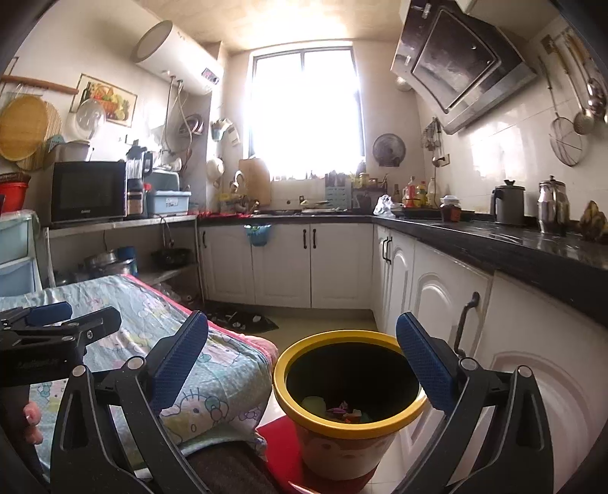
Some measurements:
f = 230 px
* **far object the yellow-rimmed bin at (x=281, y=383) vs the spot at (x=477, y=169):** spot at (x=477, y=169)
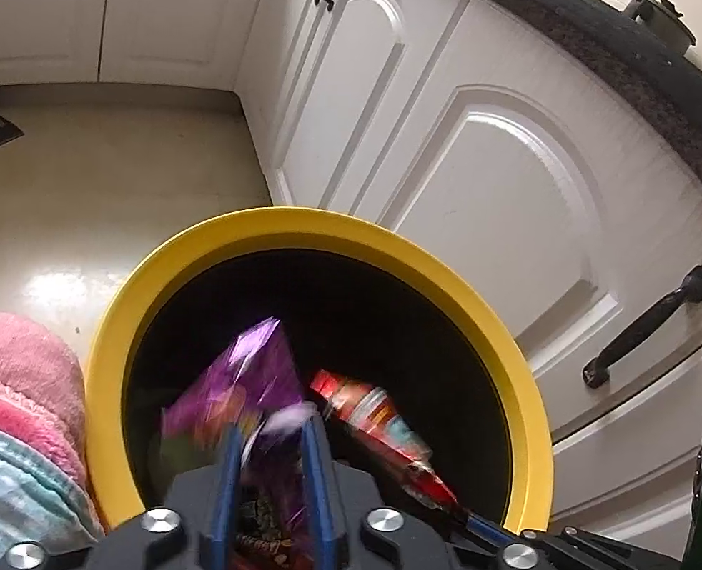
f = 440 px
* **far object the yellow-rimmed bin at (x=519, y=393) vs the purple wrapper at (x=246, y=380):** yellow-rimmed bin
